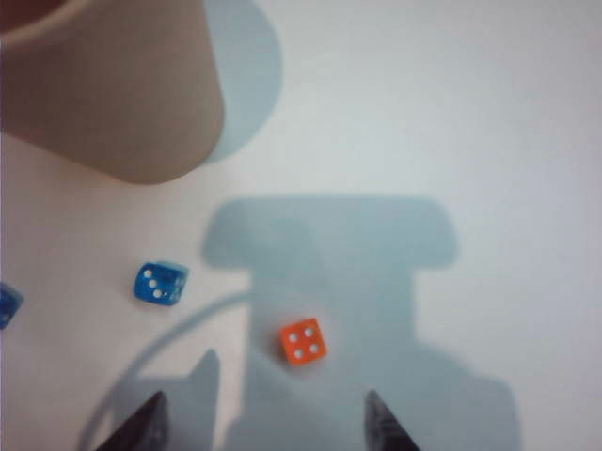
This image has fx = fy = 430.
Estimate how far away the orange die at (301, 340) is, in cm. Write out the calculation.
True span ≈ 1.3 cm
Edges: (296, 321), (307, 363)
Apparent span = √((307 − 296)² + (363 − 321)²) = 43 px
Depth = focal length × true span / apparent span = 430 × 1.3 / 43 = 13.0 cm
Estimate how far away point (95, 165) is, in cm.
12.5
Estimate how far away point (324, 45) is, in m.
0.163
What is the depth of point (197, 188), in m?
0.152
